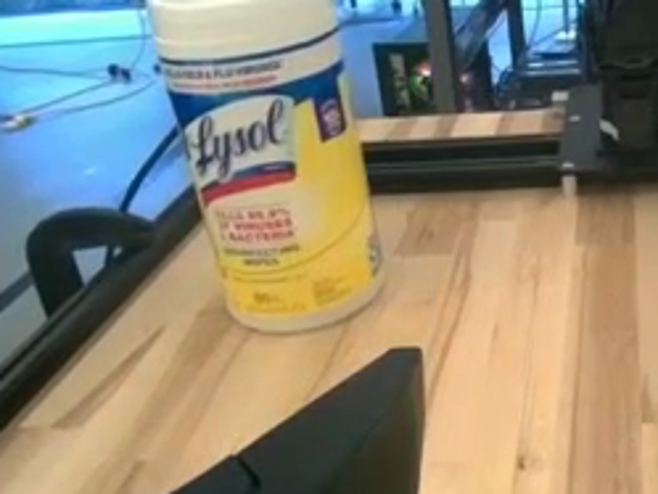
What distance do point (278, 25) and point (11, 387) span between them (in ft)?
0.866

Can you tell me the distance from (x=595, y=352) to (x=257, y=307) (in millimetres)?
209

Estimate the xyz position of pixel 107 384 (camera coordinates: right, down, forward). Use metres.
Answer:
(-0.129, 0.082, 0.557)

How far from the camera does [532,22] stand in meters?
2.973

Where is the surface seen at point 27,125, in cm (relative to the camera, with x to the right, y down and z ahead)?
(-133.6, -56.0, 426.7)

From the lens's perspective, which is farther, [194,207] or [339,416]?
[194,207]

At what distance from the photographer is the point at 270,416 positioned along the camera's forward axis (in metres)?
0.491

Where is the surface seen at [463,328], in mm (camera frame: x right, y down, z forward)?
(83, 51, 526)

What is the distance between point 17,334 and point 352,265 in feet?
7.044

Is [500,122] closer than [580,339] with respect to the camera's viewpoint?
No

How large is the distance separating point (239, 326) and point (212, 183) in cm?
11.4

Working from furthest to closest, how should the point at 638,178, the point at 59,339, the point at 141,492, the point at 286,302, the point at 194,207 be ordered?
the point at 194,207 > the point at 638,178 > the point at 59,339 > the point at 286,302 > the point at 141,492

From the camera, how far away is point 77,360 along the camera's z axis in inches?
23.12

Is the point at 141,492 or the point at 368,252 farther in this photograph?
the point at 368,252

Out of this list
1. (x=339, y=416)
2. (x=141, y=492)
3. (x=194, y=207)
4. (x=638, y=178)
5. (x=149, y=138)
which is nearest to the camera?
(x=339, y=416)

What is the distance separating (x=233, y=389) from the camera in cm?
52.2

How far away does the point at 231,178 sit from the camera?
0.507 meters

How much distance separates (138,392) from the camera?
1.775 ft

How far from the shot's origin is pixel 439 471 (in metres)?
0.419

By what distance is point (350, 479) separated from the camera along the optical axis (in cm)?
7.4

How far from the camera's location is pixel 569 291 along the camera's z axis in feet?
1.764

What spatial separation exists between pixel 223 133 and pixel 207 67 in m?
0.037
